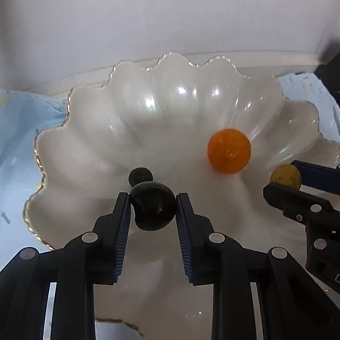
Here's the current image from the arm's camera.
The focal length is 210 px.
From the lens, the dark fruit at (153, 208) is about 10.9 cm away.
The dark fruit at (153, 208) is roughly 2.4 cm across.
